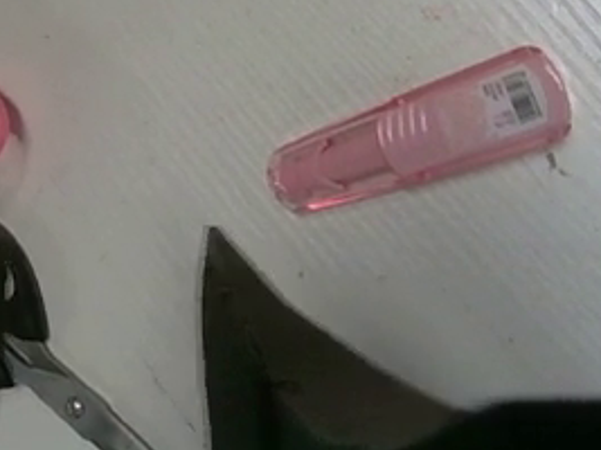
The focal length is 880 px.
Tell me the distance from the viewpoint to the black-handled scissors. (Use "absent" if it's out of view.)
11.9 inches

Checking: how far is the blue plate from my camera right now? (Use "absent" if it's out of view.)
absent

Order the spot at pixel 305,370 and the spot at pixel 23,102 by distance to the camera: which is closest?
the spot at pixel 305,370

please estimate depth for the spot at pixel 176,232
11.4 inches

